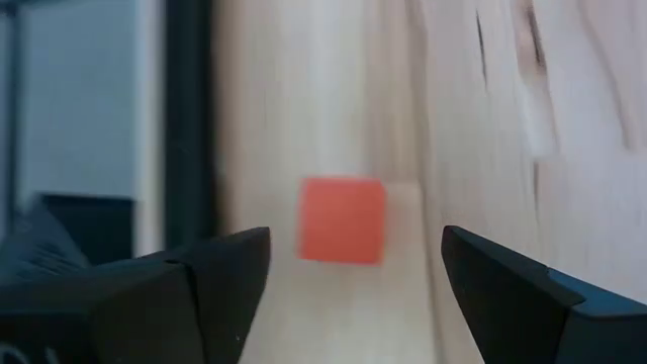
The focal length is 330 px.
In reality, the orange block is 1.2 inches wide.
